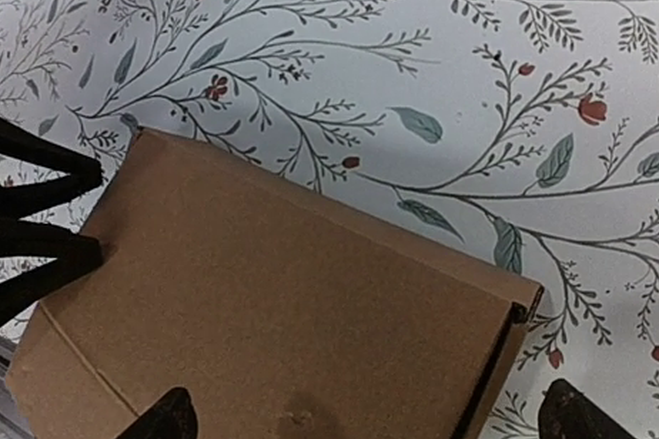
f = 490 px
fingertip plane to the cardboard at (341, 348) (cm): 3.5
